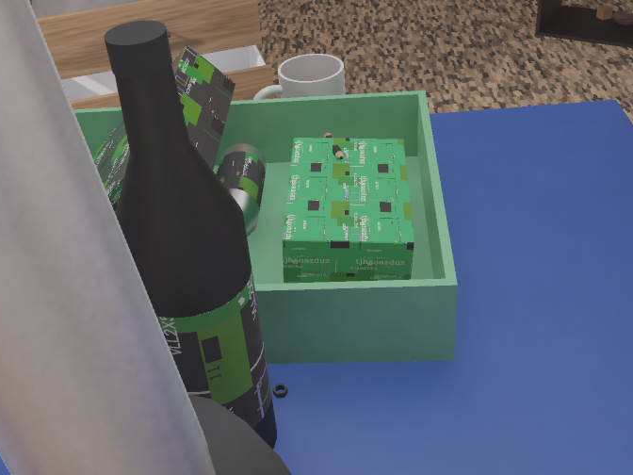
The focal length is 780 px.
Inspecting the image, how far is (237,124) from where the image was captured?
0.815 m

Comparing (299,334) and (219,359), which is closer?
(219,359)

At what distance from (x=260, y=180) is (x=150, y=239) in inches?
13.86

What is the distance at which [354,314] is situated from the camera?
57.4 centimetres

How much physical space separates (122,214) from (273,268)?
0.290 m

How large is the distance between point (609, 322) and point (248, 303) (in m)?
0.313

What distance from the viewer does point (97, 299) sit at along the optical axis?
0.273 metres

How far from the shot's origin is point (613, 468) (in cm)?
51.4

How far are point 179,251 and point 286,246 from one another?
0.207 meters

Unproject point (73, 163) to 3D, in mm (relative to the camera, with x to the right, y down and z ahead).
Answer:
(-82, -25, 263)

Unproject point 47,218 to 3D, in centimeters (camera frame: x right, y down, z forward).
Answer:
(-8.8, -0.6, 25.3)

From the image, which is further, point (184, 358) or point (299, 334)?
point (299, 334)

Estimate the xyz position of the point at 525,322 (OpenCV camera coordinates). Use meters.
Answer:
(0.165, 0.067, 0.626)

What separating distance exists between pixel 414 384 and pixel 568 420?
0.108 m

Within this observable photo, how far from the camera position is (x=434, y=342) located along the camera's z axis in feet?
1.929

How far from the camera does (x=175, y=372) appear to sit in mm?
324

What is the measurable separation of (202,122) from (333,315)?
0.695 feet

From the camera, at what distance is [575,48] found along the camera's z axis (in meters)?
2.400

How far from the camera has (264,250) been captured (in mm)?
720

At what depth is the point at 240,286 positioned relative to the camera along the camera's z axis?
17.59 inches
